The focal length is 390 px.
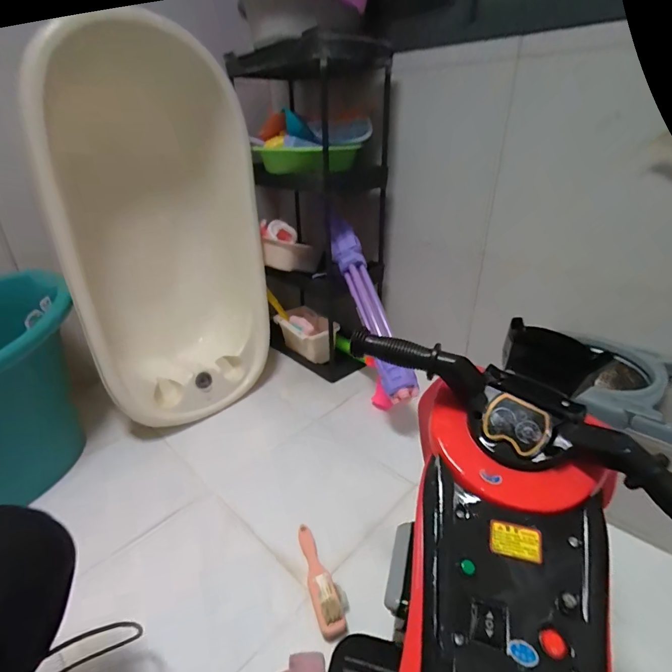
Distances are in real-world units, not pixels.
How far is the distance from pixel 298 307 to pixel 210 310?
305 mm

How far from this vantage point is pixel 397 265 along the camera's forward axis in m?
1.50

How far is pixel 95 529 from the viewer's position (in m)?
0.70

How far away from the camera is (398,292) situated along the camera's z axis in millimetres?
1560

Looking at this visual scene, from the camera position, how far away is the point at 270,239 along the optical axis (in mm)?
1043

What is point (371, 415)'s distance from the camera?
0.99 metres

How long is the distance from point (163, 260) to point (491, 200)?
910 mm

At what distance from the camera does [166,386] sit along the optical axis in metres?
0.92

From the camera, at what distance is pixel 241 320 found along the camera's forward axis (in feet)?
4.46

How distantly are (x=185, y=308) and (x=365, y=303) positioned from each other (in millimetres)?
672

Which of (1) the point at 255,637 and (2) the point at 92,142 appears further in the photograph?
(2) the point at 92,142

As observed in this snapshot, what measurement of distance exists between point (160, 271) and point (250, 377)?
0.45 m

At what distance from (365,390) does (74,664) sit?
75.1 cm

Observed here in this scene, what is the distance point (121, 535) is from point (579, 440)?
737 millimetres

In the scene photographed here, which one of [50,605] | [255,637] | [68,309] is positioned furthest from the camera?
[68,309]

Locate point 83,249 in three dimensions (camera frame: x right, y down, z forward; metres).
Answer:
(-0.691, -0.237, 1.073)

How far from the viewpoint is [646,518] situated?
0.68 m

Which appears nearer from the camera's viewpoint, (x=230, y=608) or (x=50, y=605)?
(x=50, y=605)

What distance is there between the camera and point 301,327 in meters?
1.16

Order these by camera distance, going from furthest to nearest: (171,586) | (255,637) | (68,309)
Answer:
(68,309) > (171,586) > (255,637)

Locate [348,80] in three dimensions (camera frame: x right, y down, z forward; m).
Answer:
(0.027, -0.527, 0.809)

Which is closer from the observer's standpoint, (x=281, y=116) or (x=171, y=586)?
(x=171, y=586)

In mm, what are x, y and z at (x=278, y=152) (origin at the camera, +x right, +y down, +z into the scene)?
(-134, -426, 911)
